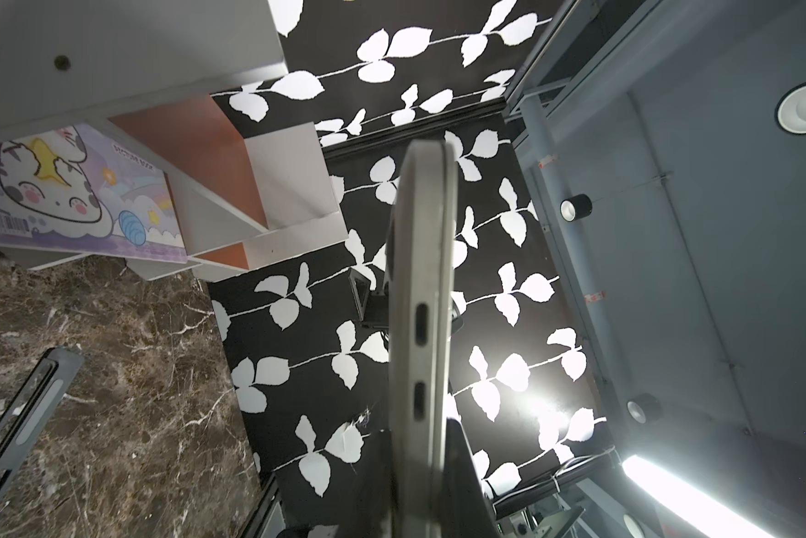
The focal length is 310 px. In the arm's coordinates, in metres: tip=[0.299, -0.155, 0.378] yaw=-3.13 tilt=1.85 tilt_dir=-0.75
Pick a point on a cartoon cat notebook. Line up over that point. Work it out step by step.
Cartoon cat notebook: pixel (64, 191)
Going straight down, the gripper lands: left of the image
Offset right in the image ≈ -0.278 m, after correcting for the viewing angle (in raw pixels, the point is right of the landing spot)
Offset up in the image ≈ 0.133 m
Image right, in the arm's axes = (cos(yaw), sin(yaw)) = (cos(-3.13), sin(-3.13)) = (-1.000, -0.012)
Image up, in the arm's axes = (-sin(yaw), cos(yaw)) = (0.012, -1.000)
Move = offset right × image right + offset up × image up = -0.278 × (-1.000, -0.012) + 0.133 × (0.012, -1.000) = (0.280, -0.130) m
Goal = tip + move = (0.299, -0.155) + (0.280, -0.130) = (0.579, -0.285) m
Distance to move = √(0.280² + (-0.130)²) = 0.309 m
Lined up already (within 0.02 m)? 0.309 ≥ 0.02, so no
